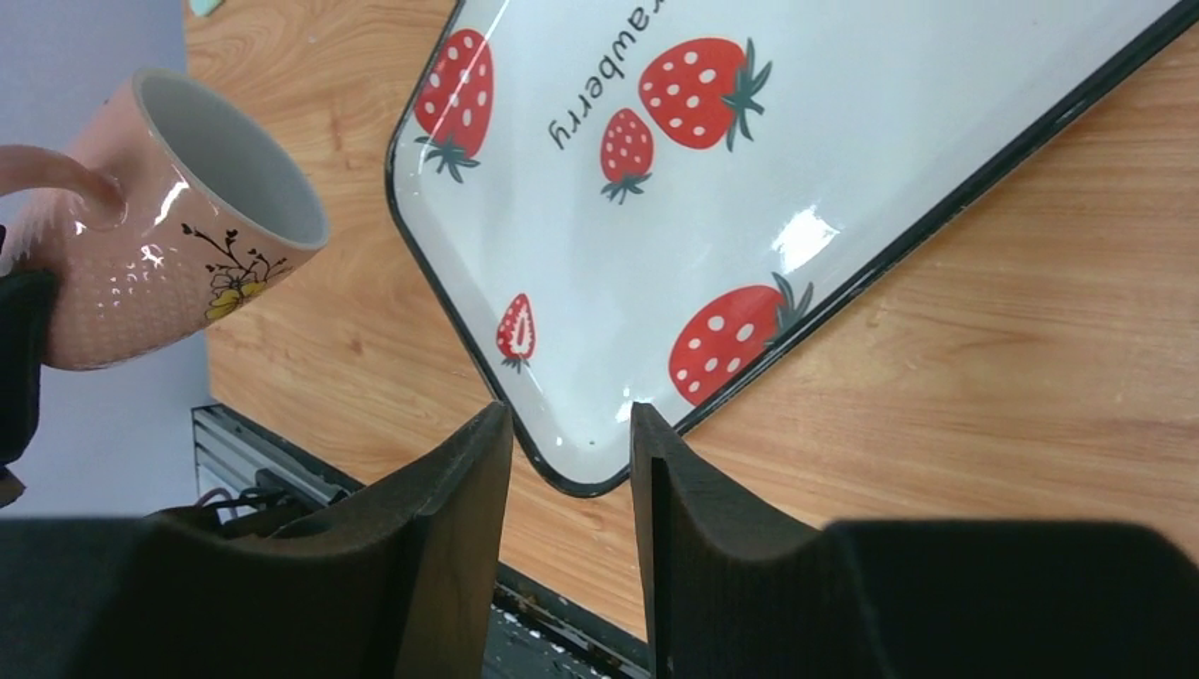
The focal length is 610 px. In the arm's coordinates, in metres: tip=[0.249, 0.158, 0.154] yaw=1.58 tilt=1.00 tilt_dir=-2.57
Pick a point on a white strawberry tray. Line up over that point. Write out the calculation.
White strawberry tray: at (676, 163)
Spot straight below the gripper: (793, 363)
Error right in the picture ~ -0.053 m
Error up in the picture ~ 0.088 m
Picture right, in the arm's axes = (cos(yaw), sin(yaw)) = (cos(1.58), sin(1.58)) = (-0.009, 1.000)
Picture up, in the arm's axes = (-sin(yaw), cos(yaw)) = (-1.000, -0.009)
Move = error right * picture right + error up * picture up = -0.053 * (-0.009, 1.000) + 0.088 * (-1.000, -0.009) = (-0.088, -0.054) m
Target = tip + move = (0.249, 0.158) + (-0.088, -0.054) = (0.161, 0.104) m
Distance to move = sqrt((-0.088)**2 + (-0.054)**2) = 0.103 m
Lined up before the move (within 0.02 m)? 0.103 >= 0.02, so no
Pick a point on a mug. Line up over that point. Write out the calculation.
Mug: at (173, 219)
Spot straight below the gripper: (793, 363)
Error right in the picture ~ -0.132 m
Error up in the picture ~ 0.053 m
Picture right, in the arm's axes = (cos(yaw), sin(yaw)) = (cos(1.58), sin(1.58)) = (-0.009, 1.000)
Picture up, in the arm's axes = (-sin(yaw), cos(yaw)) = (-1.000, -0.009)
Move = error right * picture right + error up * picture up = -0.132 * (-0.009, 1.000) + 0.053 * (-1.000, -0.009) = (-0.052, -0.132) m
Target = tip + move = (0.249, 0.158) + (-0.052, -0.132) = (0.197, 0.026) m
Distance to move = sqrt((-0.052)**2 + (-0.132)**2) = 0.142 m
Lined up before the move (within 0.02 m)? 0.142 >= 0.02, so no
